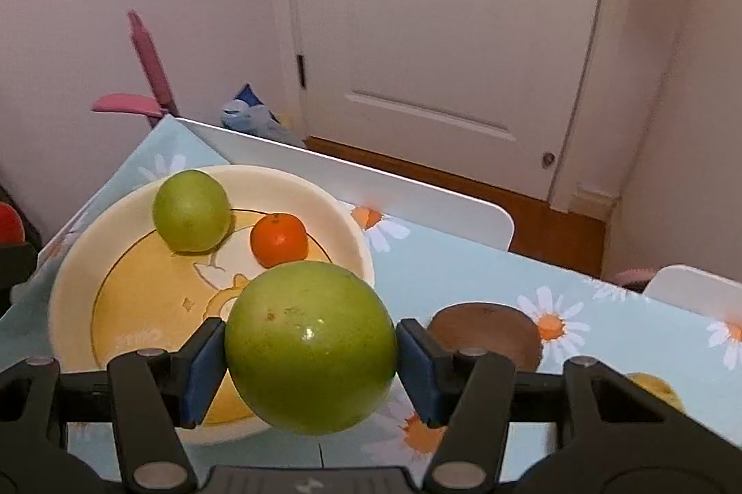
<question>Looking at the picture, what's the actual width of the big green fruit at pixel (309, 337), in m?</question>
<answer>0.042 m</answer>
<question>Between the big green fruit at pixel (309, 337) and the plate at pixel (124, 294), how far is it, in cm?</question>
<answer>24.7 cm</answer>
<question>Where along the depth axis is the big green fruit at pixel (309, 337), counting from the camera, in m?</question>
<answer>0.113 m</answer>
